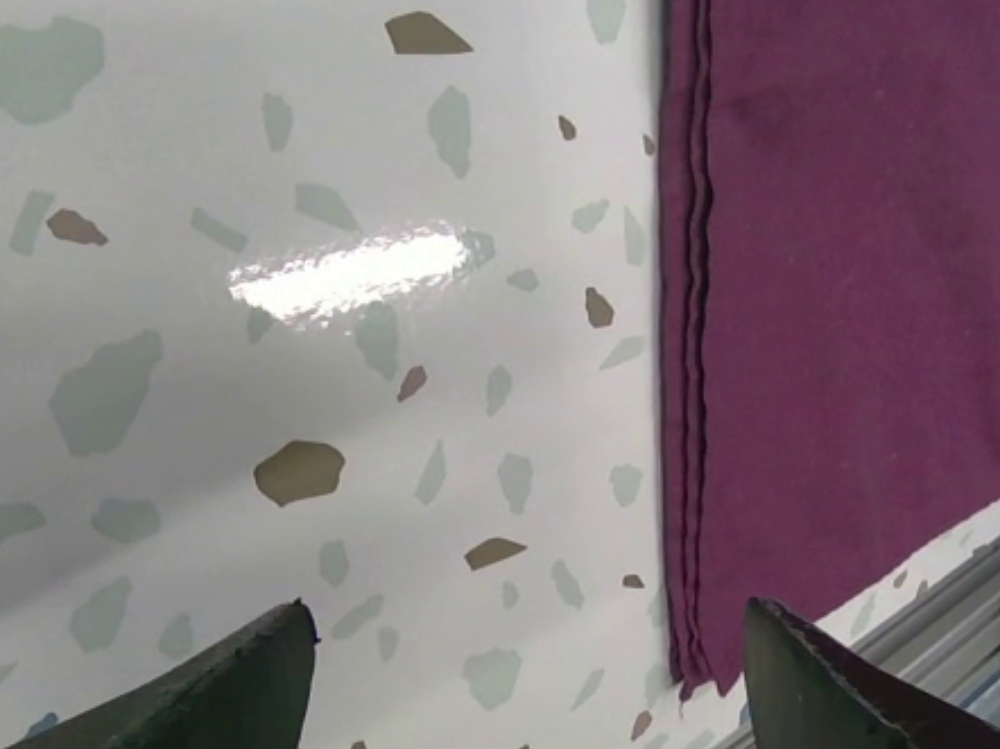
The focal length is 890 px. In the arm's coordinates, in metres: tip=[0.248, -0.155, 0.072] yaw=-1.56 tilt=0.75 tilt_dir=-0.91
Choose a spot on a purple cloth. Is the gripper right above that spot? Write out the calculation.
Purple cloth: pixel (917, 209)
Spot straight below the gripper: (366, 482)
Gap right in the image ≈ 0.192 m
Gap up in the image ≈ 0.046 m
Image right, in the arm's axes = (cos(yaw), sin(yaw)) = (cos(-1.56), sin(-1.56)) = (0.011, -1.000)
Image up, in the arm's axes = (-sin(yaw), cos(yaw)) = (1.000, 0.011)
Move = gap right × image right + gap up × image up = 0.192 × (0.011, -1.000) + 0.046 × (1.000, 0.011) = (0.048, -0.191) m
Goal = tip + move = (0.248, -0.155) + (0.048, -0.191) = (0.296, -0.346) m
Length of the move = √(0.048² + (-0.191)²) = 0.197 m
Lined up (within 0.02 m)? 0.197 ≥ 0.02, so no
